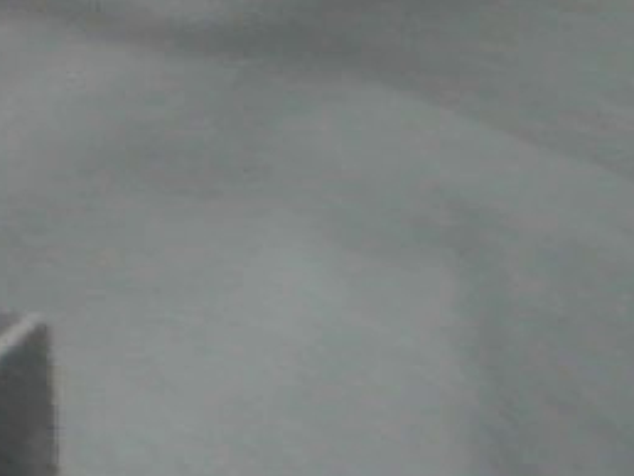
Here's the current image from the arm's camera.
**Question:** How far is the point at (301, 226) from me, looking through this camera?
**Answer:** about 17.2in

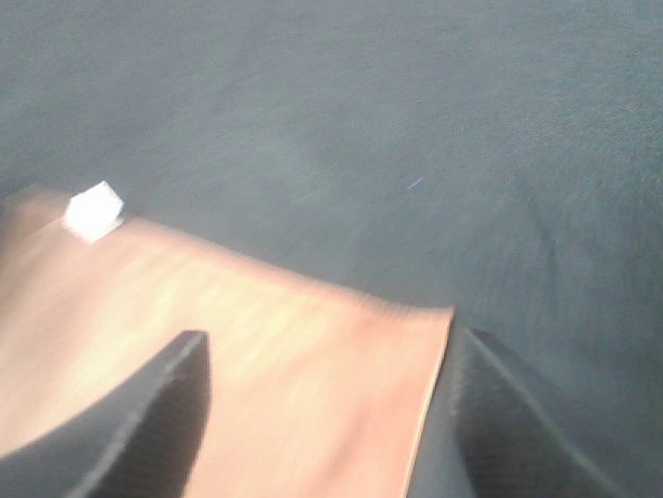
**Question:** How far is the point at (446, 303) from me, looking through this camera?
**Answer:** about 13.3in

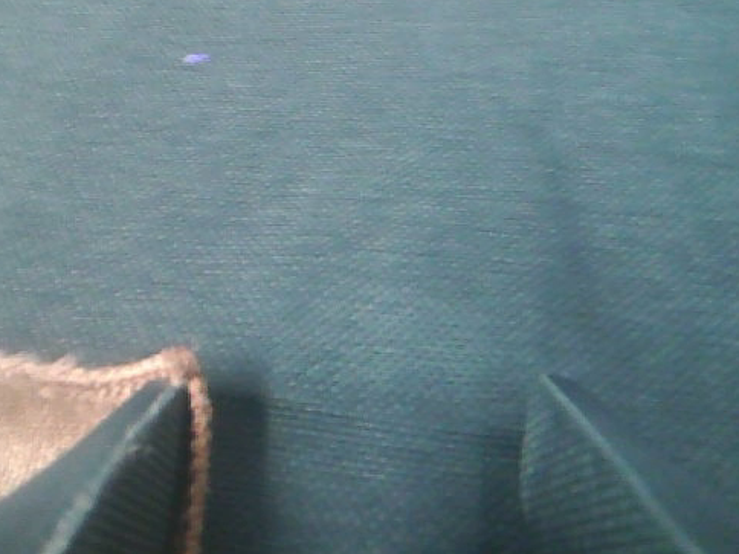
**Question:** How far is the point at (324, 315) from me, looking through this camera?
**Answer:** about 5.8in

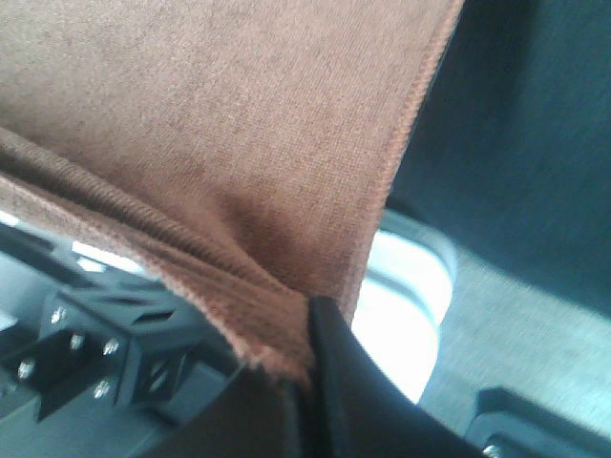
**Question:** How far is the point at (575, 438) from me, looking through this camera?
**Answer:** about 9.8in

